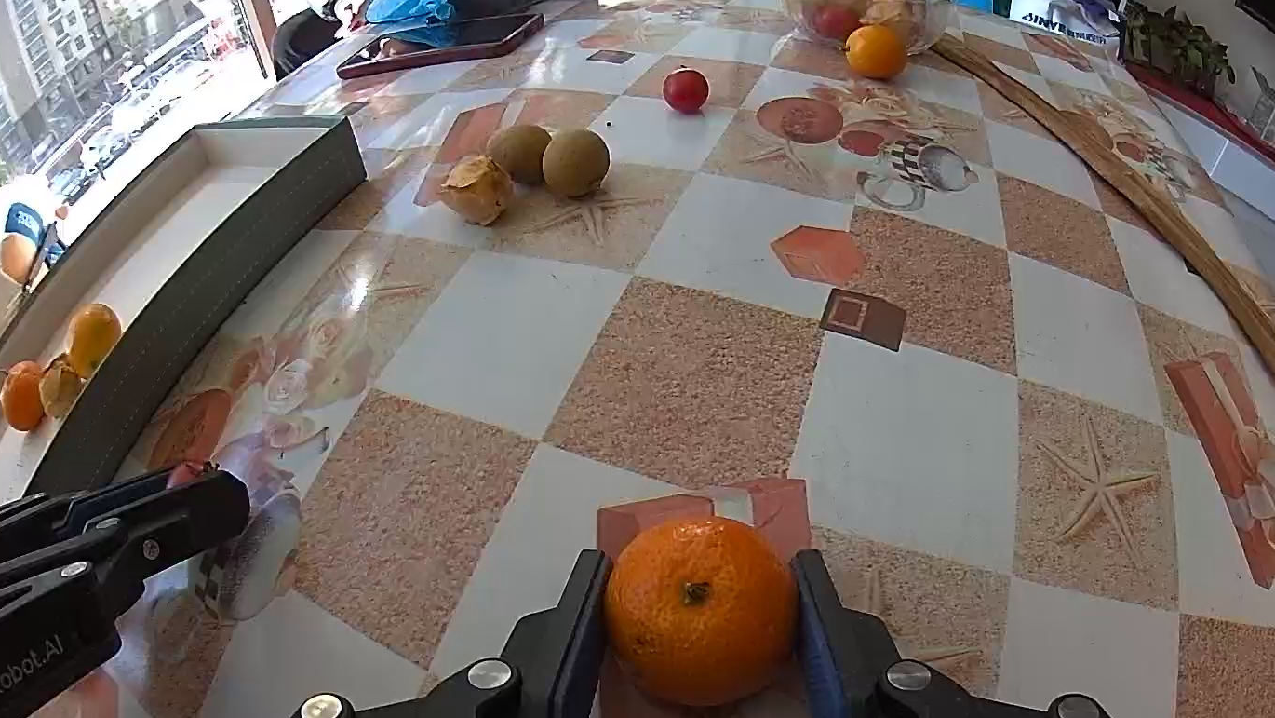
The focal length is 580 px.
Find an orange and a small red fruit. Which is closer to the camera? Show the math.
Orange: pixel (702, 609), depth ≈ 9.3 cm
Small red fruit: pixel (686, 90), depth ≈ 23.6 cm
Depths: 9.3 < 23.6
Closer to the camera: orange
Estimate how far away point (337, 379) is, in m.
0.159
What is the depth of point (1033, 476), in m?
0.141
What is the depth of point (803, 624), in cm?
9.7
